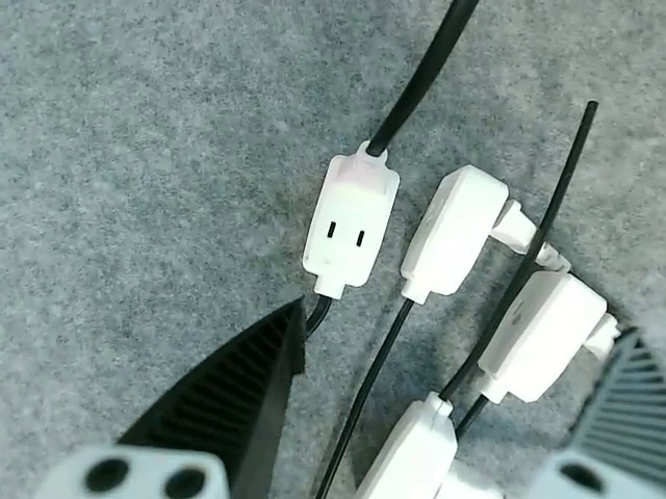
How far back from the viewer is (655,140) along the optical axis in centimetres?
20.9

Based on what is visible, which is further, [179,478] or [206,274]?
[206,274]

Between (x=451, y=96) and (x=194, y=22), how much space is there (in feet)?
0.42

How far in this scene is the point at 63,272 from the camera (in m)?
0.23

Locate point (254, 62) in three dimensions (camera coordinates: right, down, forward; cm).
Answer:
(-3.8, -8.9, 22.6)

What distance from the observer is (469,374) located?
0.665ft

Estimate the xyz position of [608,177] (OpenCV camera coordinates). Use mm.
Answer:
(123, -31, 210)

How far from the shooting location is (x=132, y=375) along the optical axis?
22.5 centimetres

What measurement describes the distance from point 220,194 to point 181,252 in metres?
0.03

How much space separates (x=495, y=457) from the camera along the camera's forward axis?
0.20m

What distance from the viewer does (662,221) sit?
7.89 inches

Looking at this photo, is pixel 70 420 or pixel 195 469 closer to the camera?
pixel 195 469

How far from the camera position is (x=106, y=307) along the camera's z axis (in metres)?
0.23

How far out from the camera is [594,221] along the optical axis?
0.21 meters

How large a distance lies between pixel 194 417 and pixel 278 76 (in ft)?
0.58

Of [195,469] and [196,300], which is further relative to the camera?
[196,300]

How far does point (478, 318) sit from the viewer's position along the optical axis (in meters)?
0.21

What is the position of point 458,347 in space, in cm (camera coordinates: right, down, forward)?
(5.6, 4.5, 21.0)

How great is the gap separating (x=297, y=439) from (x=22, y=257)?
16.1cm

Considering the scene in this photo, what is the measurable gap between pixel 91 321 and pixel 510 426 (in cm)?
19.8

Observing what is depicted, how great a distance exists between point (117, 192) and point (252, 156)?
6.9cm
